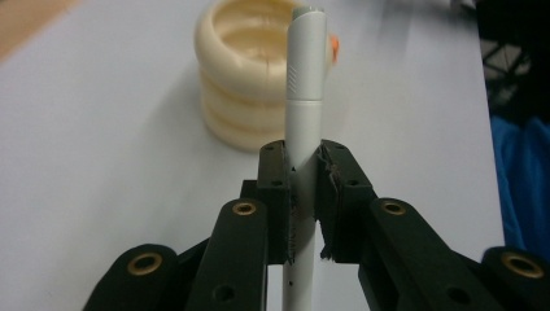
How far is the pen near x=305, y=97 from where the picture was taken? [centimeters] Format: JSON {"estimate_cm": 8.5}
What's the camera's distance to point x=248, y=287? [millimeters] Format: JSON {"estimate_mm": 50}
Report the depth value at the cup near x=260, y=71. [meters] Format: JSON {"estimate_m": 0.183}
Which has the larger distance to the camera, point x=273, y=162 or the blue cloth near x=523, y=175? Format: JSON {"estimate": "blue cloth near x=523, y=175"}
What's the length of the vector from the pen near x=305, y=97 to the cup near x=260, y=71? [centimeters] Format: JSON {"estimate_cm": 10.7}
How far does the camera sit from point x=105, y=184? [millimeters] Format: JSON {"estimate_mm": 227}
